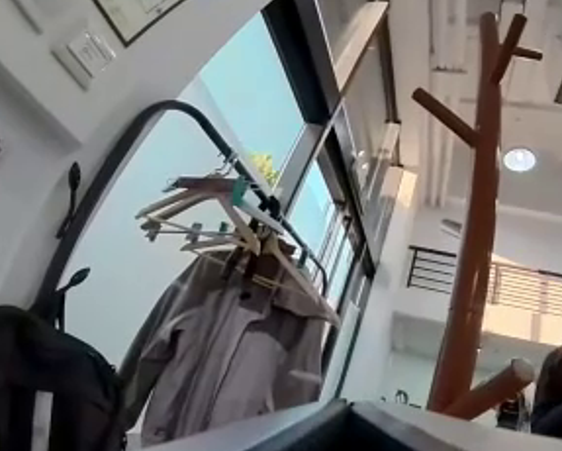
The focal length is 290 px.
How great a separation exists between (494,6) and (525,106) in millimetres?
1549

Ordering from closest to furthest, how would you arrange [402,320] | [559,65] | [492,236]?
[492,236] < [559,65] < [402,320]

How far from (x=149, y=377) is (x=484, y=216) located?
0.906 m

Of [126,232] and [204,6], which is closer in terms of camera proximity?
[204,6]

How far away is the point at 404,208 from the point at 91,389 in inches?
180.62

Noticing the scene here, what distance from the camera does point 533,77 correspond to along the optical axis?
278.4cm

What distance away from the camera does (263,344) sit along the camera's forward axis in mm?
807

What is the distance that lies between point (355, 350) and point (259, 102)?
10.689 ft

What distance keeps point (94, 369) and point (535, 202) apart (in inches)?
225.46

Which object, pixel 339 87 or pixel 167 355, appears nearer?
pixel 167 355

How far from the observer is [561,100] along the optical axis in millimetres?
2533

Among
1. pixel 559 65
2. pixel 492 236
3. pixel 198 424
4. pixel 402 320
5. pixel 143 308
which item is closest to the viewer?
pixel 492 236

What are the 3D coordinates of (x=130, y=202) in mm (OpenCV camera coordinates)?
(-408, -65, 793)

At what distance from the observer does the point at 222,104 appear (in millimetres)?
1206

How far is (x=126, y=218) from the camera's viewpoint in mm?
792

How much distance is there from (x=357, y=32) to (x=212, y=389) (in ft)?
9.111

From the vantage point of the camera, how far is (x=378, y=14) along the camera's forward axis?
8.004 feet

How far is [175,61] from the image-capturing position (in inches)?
22.42

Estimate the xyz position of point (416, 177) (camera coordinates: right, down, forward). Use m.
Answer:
(2.242, -0.858, 4.615)

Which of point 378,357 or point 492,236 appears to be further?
point 378,357

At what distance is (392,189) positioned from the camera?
14.480 feet

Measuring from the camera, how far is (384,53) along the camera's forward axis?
3.078 m

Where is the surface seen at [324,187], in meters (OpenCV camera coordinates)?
(0.309, -0.284, 2.149)
